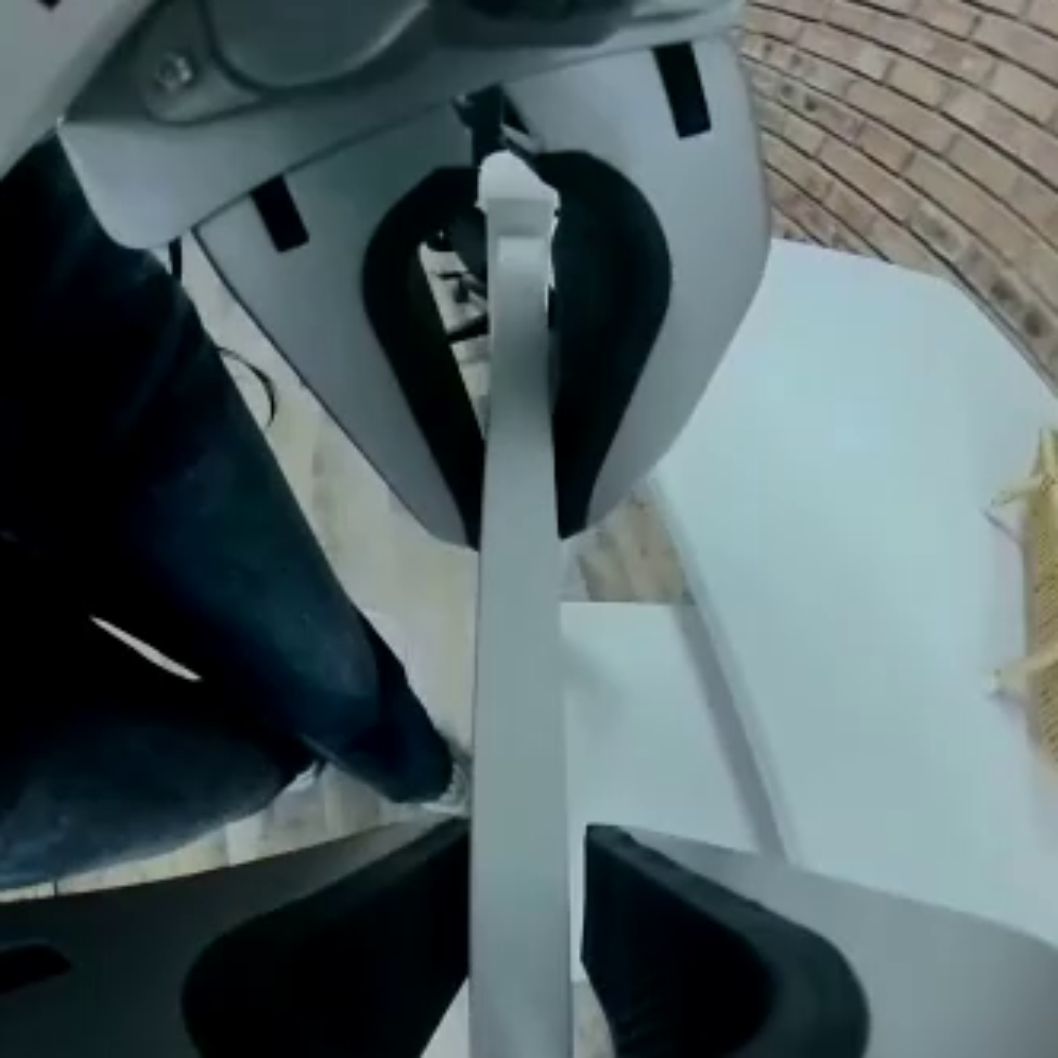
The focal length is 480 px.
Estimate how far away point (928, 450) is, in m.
0.28
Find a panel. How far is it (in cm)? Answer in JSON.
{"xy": [517, 686], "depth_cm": 9.9}
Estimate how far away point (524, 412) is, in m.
0.11
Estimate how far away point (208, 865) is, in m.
0.72
